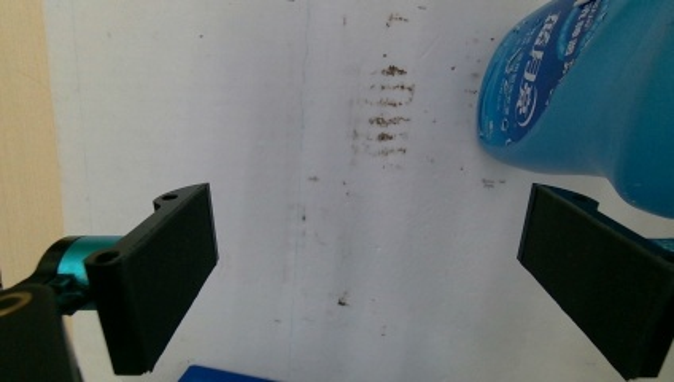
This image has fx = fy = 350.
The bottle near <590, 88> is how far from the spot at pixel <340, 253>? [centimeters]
Around 19.5 cm.
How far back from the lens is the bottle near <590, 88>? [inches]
Approximately 4.4 in.
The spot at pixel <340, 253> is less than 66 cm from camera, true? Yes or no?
yes
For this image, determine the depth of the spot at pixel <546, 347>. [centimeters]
Around 26.6 cm.
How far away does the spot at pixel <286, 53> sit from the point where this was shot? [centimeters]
Close to 24.3 cm.
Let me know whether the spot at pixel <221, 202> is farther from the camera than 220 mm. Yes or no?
yes
